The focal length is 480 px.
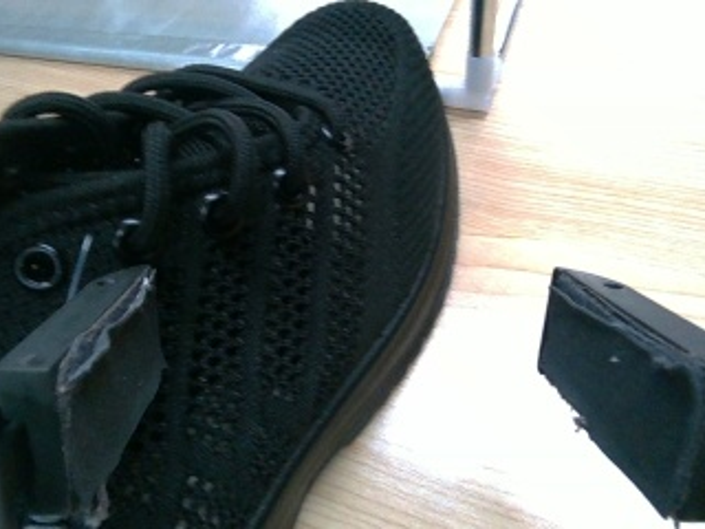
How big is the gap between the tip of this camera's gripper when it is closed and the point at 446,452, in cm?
6.5

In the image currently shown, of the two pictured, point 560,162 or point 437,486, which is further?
point 560,162

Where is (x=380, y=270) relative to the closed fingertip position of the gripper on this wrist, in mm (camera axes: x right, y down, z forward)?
(9, -5, 21)

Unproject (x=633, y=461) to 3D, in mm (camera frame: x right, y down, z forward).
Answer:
(43, 30, 77)

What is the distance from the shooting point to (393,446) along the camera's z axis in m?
0.146

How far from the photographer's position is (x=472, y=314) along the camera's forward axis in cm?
16.6

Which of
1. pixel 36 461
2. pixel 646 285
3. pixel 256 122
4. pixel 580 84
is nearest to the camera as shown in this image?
pixel 36 461

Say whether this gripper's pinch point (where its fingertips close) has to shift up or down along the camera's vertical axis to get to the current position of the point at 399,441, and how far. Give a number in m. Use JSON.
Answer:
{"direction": "down", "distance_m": 0.047}

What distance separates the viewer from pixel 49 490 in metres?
0.057

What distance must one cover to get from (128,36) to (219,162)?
245 mm

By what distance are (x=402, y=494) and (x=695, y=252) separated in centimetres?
12.4

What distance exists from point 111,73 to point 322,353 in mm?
247

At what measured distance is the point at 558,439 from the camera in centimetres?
14.3

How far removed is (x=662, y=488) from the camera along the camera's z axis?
7.2cm

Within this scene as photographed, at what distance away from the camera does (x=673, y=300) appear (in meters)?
0.161

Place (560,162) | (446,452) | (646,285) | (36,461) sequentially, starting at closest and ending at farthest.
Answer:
(36,461) < (446,452) < (646,285) < (560,162)

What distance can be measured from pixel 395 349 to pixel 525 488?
0.052m

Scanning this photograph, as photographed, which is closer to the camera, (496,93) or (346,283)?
(346,283)

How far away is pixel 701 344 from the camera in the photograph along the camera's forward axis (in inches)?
2.82

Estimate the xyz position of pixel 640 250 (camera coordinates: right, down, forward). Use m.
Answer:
(0.097, -0.005, 0.171)

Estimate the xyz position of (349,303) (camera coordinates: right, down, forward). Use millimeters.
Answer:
(-1, 10, 126)

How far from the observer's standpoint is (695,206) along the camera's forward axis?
17.7 cm

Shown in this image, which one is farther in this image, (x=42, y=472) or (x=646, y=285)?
(x=646, y=285)

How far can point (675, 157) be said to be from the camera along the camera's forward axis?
0.189 m

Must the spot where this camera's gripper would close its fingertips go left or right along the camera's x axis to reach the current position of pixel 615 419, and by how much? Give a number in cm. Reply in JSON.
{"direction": "right", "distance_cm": 4.4}

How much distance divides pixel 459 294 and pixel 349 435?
62 millimetres

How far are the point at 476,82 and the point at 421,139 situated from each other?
0.070 meters
